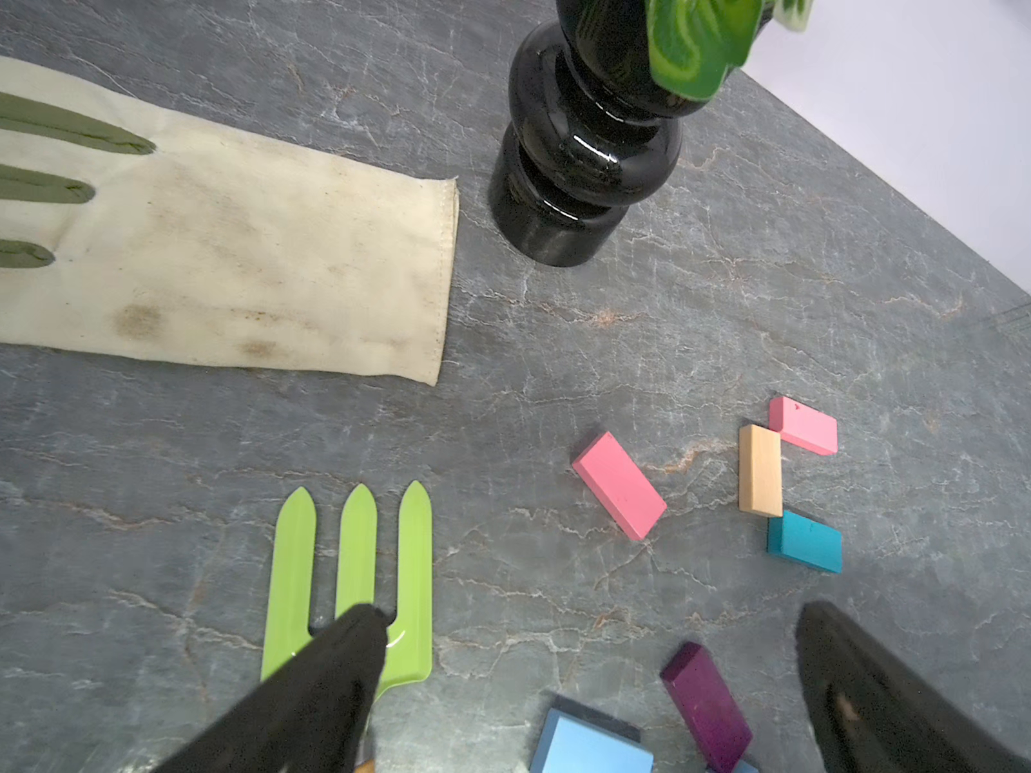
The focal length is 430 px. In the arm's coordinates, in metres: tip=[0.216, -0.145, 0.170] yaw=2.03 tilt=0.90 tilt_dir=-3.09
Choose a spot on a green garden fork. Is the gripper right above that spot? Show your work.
Green garden fork: at (287, 634)
Where the gripper would land: (449, 576)
Gap right in the image: about -0.069 m
Gap up in the image: about -0.020 m
Image right, in the arm's axes = (cos(yaw), sin(yaw)) = (cos(2.03), sin(2.03)) = (-0.443, 0.896)
Image up, in the arm's axes = (-sin(yaw), cos(yaw)) = (-0.896, -0.443)
Move = gap right * image right + gap up * image up = -0.069 * (-0.443, 0.896) + (-0.020) * (-0.896, -0.443) = (0.048, -0.053) m
Goal = tip + move = (0.216, -0.145) + (0.048, -0.053) = (0.264, -0.198) m
Length of the move = sqrt(0.048^2 + (-0.053)^2) = 0.072 m
Lined up (within 0.02 m)? 0.072 >= 0.02, so no
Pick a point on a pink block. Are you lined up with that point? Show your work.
Pink block: at (604, 465)
Where the gripper would land: (449, 576)
Gap right in the image: about 0.085 m
Gap up in the image: about 0.057 m
Image right, in the arm's axes = (cos(yaw), sin(yaw)) = (cos(2.03), sin(2.03)) = (-0.443, 0.896)
Image up, in the arm's axes = (-sin(yaw), cos(yaw)) = (-0.896, -0.443)
Move = gap right * image right + gap up * image up = 0.085 * (-0.443, 0.896) + 0.057 * (-0.896, -0.443) = (-0.089, 0.051) m
Goal = tip + move = (0.216, -0.145) + (-0.089, 0.051) = (0.127, -0.094) m
Length of the move = sqrt((-0.089)^2 + 0.051^2) = 0.103 m
Lined up (within 0.02 m)? 0.103 >= 0.02, so no
